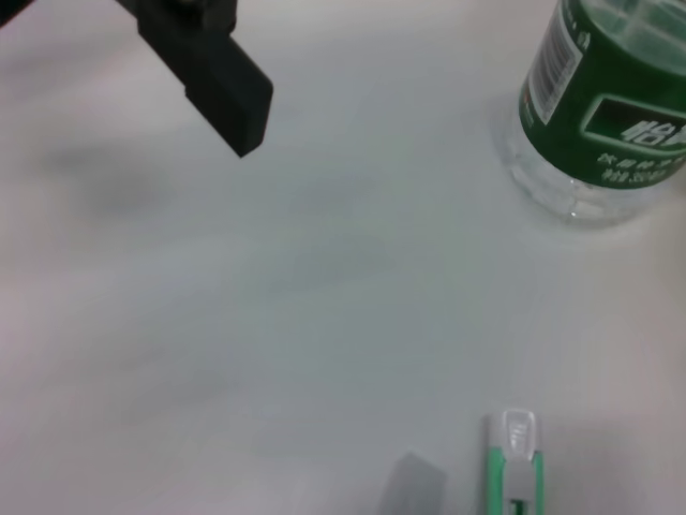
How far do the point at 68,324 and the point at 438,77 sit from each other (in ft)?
0.534

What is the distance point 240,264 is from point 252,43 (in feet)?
0.317

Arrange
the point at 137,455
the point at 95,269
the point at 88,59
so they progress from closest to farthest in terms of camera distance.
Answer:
the point at 137,455
the point at 95,269
the point at 88,59

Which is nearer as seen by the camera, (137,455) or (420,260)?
(137,455)

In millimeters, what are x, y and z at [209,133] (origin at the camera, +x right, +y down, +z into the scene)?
(-52, -47, 242)

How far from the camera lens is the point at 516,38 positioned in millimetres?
267

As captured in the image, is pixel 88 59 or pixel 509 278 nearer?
pixel 509 278

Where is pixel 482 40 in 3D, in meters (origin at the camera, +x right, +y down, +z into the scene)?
(0.054, -0.089, 0.266)

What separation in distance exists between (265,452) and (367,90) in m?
0.140

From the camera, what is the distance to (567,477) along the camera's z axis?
19.6 cm

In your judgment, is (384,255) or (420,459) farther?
(384,255)

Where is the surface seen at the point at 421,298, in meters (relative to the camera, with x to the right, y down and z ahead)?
(0.024, 0.013, 0.218)

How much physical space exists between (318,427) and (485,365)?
57mm

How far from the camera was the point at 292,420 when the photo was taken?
19.9 centimetres

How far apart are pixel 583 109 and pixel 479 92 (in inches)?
3.02

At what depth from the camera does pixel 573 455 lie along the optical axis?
0.199 m

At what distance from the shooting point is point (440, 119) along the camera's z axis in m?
0.249

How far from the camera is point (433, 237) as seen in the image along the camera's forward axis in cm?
22.8

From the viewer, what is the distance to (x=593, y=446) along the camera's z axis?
0.200 meters

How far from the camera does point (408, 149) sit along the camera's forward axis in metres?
0.242

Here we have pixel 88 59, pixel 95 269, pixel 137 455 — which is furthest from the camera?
pixel 88 59

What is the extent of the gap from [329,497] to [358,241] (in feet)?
0.275

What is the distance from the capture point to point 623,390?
20.8 centimetres
